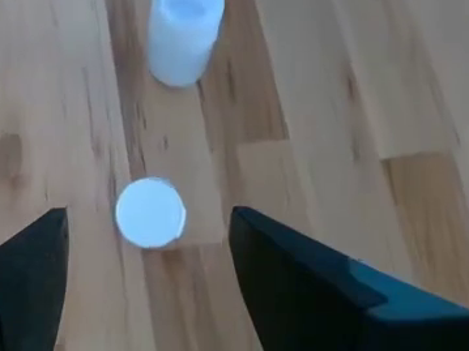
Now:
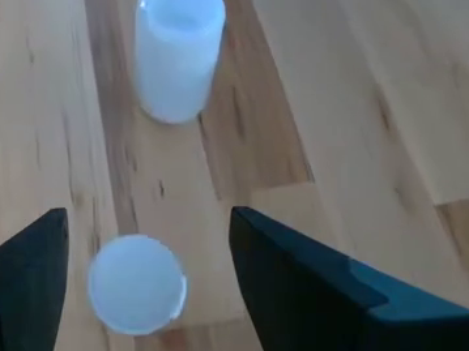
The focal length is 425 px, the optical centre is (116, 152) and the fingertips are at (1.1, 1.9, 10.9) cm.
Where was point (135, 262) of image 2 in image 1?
[147, 199]
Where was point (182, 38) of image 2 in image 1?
[188, 25]
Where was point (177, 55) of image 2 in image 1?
[183, 39]
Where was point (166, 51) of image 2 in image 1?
[175, 36]
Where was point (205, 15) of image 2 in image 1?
[208, 5]
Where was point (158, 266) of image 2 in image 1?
[164, 202]
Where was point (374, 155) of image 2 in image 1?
[338, 117]
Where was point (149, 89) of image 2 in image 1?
[159, 62]
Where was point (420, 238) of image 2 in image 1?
[366, 185]
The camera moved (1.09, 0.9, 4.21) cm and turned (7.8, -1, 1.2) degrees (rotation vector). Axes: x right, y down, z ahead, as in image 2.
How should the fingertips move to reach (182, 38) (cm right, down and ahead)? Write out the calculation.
In image 1: (188, 25)
Lens distortion: small
Without the rotation = (188, 25) rotated by (-7.8, 1, -1.2) degrees = (191, 84)
Shift in y = 84 − 38 = 46 px
Pixels from centre = 84 − 152 = -68 px
Depth = (focal length × move down − pixels from centre × move ahead) ÷ shift = (425 × 0.9 − (-68) × 4.21) ÷ 46 = (382.5 − (-286.28)) ÷ 46 = 668.78 ÷ 46 = 14.5 cm
Right of the camera = (x − centre x) × depth ÷ focal length = (182 − 116) × 14.5 ÷ 425 = 2.3 cm
Down from the camera = (y − centre y) × depth ÷ focal length = (38 − 152) × 14.5 ÷ 425 = -3.9 cm
Offset = (right, down, depth) − fingertips = (2.3, -3.9, 14.5) − (1.1, 1.9, 10.9) = (1.2, -5.8, 3.6) cm
Between the fingers? no
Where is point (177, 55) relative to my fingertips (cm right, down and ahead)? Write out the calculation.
In image 1: (183, 39)
Lens distortion: small
Without the rotation = (183, 39) rotated by (-7.8, 1, -1.2) degrees = (187, 98)
Shift in y = 98 − 55 = 43 px
Pixels from centre = 98 − 152 = -54 px
Depth = (focal length × move down − pixels from centre × move ahead) ÷ shift = (425 × 0.9 − (-54) × 4.21) ÷ 43 = (382.5 − (-227.34)) ÷ 43 = 609.84 ÷ 43 = 14.2 cm
Right of the camera = (x − centre x) × depth ÷ focal length = (177 − 116) × 14.2 ÷ 425 = 2.0 cm
Down from the camera = (y − centre y) × depth ÷ focal length = (55 − 152) × 14.2 ÷ 425 = -3.2 cm
Offset = (right, down, depth) − fingertips = (2.0, -3.2, 14.2) − (1.1, 1.9, 10.9) = (0.9, -5.1, 3.3) cm
Between the fingers? no
